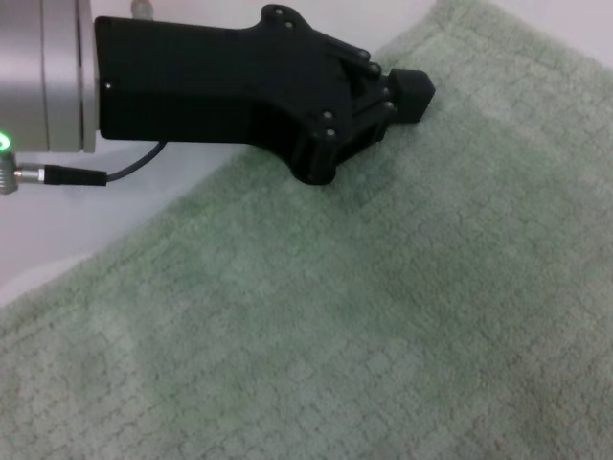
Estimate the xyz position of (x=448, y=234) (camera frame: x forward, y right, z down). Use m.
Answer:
(0.248, 0.058, 0.001)

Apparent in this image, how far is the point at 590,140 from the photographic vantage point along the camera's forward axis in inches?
10.34

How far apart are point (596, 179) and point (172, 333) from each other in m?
0.192

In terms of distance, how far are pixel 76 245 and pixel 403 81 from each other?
169 millimetres

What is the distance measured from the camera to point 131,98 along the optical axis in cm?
19.8

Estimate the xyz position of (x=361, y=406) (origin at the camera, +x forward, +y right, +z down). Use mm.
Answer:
(218, 18, 66)

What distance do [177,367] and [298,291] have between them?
0.188ft

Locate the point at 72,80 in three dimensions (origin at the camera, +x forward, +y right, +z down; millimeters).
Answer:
(187, -77, -48)

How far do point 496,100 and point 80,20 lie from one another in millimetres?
184

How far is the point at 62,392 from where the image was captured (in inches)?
9.29

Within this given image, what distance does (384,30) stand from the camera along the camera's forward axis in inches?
12.38

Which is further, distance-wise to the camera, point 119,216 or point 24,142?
point 119,216

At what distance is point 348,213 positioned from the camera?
25.8 centimetres

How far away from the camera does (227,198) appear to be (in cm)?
27.1

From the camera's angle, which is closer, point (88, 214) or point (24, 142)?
point (24, 142)

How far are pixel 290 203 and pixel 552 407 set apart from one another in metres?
0.134

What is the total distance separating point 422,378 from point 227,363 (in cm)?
7.7

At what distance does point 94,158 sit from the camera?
295 mm

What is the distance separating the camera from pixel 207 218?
0.268 metres

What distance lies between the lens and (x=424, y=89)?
260 mm
